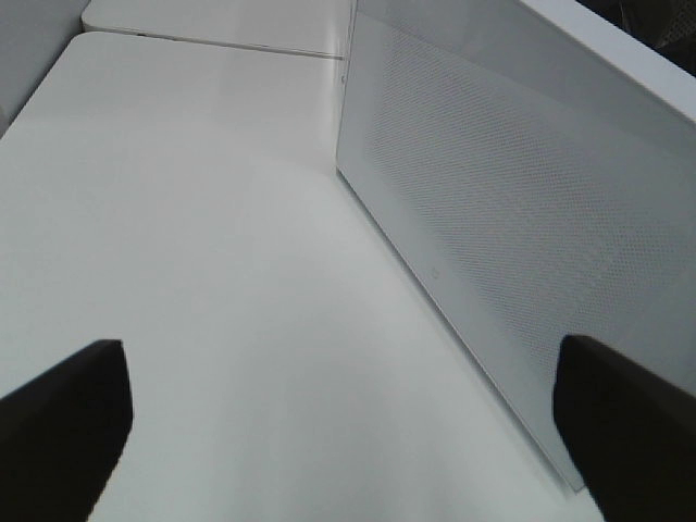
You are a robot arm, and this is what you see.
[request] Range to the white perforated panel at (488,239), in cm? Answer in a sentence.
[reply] The z-distance from the camera to the white perforated panel at (488,239) is 35.1 cm.
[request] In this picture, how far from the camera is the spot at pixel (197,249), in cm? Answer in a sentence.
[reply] Looking through the camera, the spot at pixel (197,249) is about 45.1 cm away.
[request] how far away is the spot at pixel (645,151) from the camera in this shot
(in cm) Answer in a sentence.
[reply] Looking through the camera, the spot at pixel (645,151) is about 23.8 cm away.
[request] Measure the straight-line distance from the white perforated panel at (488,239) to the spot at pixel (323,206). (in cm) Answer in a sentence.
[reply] From the white perforated panel at (488,239) to the spot at pixel (323,206) it is 19.1 cm.
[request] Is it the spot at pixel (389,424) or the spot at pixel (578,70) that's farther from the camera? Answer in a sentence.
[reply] Between the spot at pixel (389,424) and the spot at pixel (578,70), the object deeper in the scene is the spot at pixel (389,424).
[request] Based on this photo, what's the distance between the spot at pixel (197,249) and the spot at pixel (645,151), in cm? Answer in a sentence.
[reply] The direct distance between the spot at pixel (197,249) and the spot at pixel (645,151) works out to 33.7 cm.
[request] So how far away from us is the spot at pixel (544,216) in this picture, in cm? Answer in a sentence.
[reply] The spot at pixel (544,216) lies at roughly 30.3 cm from the camera.
